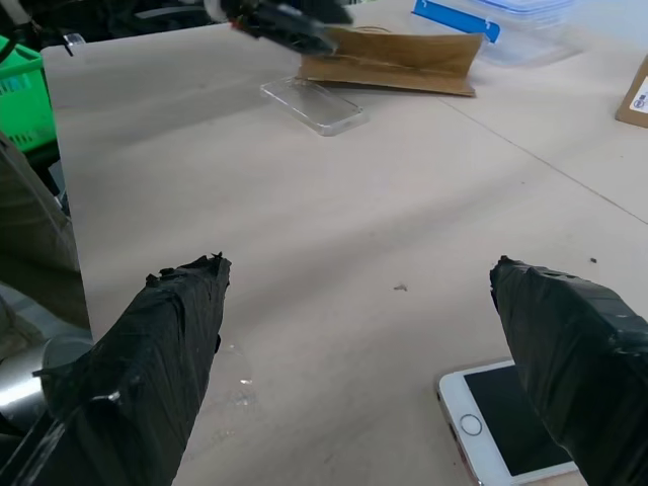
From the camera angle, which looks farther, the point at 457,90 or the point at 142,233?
the point at 457,90

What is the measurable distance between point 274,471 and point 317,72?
39.2 cm

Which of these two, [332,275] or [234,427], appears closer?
[234,427]

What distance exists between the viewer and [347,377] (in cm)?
21.6

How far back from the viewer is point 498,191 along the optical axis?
32.2cm

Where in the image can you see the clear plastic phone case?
[312, 106]

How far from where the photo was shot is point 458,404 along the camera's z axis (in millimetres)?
200

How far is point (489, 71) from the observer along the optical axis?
19.25 inches

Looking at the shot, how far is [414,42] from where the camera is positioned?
432 millimetres

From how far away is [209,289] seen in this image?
0.294 ft

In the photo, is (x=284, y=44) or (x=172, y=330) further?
(x=284, y=44)

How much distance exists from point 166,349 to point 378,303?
19.5 centimetres

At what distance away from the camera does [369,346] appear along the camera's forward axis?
0.229 meters

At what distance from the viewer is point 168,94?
44.4cm

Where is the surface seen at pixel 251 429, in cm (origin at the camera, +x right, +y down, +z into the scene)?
(-3.3, 9.2, 19.6)

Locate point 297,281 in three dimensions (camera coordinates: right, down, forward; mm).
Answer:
(-14, 26, 262)

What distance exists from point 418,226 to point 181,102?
0.970 ft
